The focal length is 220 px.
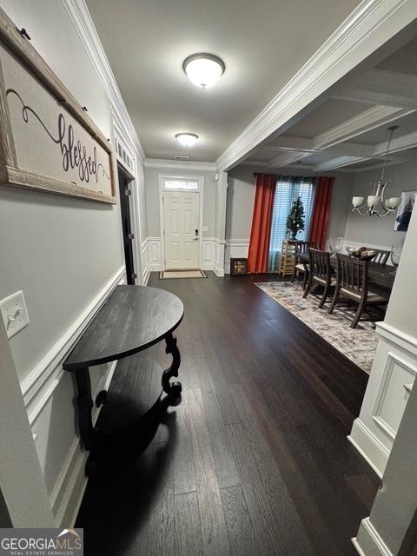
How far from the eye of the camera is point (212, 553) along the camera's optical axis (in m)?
0.93

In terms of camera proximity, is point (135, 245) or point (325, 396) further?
point (135, 245)

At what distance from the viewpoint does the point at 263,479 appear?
3.93 feet

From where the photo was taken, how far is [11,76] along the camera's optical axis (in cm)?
67

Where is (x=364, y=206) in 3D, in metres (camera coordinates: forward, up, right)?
(5.12, 1.68, 3.65)

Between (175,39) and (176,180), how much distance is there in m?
3.53

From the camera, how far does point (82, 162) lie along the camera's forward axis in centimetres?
121

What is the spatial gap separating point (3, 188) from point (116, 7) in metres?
1.45

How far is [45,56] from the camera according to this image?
0.92 metres

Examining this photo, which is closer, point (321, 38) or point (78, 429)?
point (78, 429)

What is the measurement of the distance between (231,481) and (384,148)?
4.86m

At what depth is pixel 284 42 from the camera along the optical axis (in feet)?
4.92

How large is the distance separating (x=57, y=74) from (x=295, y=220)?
4818 millimetres

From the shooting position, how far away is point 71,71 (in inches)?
46.4

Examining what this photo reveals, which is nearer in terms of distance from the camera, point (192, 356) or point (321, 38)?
point (321, 38)

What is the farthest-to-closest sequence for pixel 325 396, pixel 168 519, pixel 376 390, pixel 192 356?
pixel 192 356, pixel 325 396, pixel 376 390, pixel 168 519

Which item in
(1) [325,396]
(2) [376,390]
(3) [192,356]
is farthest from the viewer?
(3) [192,356]

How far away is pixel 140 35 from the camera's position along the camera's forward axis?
1485 mm

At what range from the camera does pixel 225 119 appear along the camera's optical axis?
2.72m

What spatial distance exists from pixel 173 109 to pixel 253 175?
2873 millimetres

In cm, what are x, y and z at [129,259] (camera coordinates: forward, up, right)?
(352, 30, -126)

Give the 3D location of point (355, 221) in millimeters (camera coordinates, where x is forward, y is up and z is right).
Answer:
(5375, 1375, 3614)

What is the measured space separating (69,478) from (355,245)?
6.34 m
